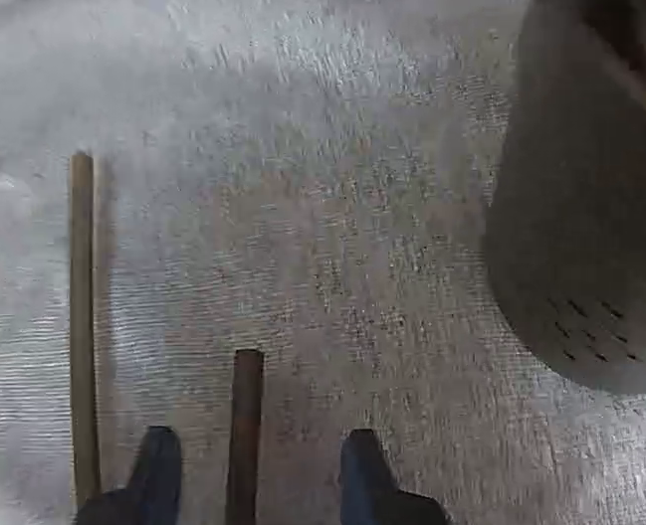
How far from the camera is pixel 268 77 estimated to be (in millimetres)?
190

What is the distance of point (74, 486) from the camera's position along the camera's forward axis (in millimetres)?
146

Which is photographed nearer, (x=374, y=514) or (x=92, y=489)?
(x=374, y=514)

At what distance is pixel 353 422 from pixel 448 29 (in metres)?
0.127

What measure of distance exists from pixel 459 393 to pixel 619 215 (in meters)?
0.077

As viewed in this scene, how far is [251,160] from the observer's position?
7.05 inches

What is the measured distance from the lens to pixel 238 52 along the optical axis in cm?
19.6

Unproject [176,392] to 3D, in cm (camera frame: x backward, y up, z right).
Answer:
(-15.4, -3.4, -3.8)

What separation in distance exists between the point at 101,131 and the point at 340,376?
0.376 feet

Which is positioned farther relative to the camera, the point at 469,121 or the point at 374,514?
the point at 469,121

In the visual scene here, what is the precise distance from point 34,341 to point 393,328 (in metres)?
0.104

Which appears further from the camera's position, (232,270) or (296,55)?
(296,55)

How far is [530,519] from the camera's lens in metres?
0.131

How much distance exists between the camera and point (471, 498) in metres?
0.135

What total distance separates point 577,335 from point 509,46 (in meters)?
0.106

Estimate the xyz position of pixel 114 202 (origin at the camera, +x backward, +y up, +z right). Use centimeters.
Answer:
(-18.0, 1.9, -6.4)

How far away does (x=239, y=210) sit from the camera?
17.3 centimetres

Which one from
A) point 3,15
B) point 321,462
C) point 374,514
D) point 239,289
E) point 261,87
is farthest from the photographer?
point 3,15

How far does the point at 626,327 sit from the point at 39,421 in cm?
14.9

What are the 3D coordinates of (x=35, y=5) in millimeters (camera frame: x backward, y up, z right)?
(-228, 114, -122)

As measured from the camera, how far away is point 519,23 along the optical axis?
0.187m

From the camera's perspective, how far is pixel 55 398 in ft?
0.518

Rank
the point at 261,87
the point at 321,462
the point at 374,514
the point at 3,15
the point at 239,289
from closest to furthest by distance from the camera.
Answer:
the point at 374,514 → the point at 321,462 → the point at 239,289 → the point at 261,87 → the point at 3,15
